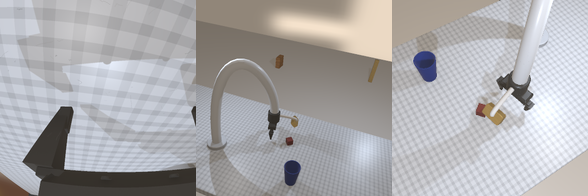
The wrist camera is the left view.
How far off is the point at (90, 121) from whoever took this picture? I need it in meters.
0.163m
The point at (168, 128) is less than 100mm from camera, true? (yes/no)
no
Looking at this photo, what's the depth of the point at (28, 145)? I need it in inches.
8.5in
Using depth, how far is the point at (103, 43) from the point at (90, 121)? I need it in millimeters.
87mm
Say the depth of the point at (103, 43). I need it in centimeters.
9.8cm
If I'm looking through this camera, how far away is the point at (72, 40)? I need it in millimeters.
97mm
